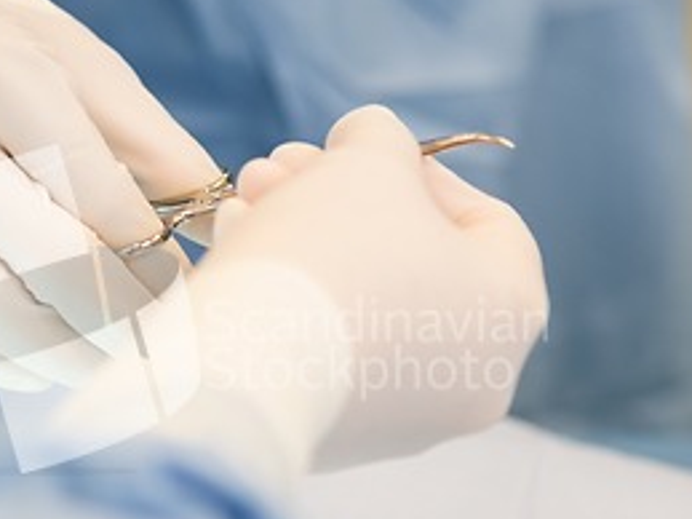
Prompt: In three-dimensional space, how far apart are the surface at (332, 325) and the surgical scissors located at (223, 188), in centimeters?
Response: ~13.6cm

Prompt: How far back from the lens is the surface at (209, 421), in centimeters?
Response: ~70.2cm

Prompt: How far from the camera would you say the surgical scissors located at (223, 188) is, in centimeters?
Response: ~87.9cm

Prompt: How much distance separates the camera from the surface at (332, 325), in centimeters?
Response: ~75.6cm

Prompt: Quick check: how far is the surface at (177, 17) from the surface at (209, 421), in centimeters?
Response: ~47.3cm

